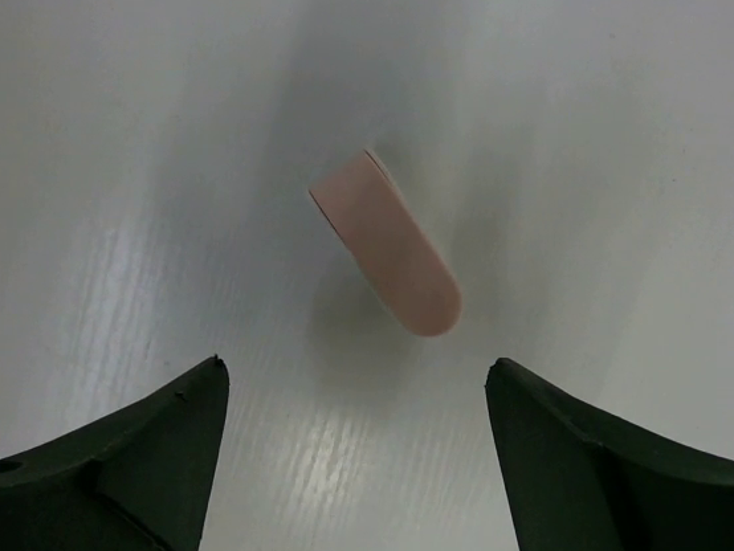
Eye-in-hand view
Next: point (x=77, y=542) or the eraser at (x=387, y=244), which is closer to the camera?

Point (x=77, y=542).

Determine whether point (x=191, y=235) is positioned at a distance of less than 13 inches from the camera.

Yes.

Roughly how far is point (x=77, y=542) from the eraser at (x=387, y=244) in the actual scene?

4.5 inches.

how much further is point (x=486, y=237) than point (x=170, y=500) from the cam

3.7 inches.

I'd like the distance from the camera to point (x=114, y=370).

7.7 inches.

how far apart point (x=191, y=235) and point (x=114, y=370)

2.4 inches.

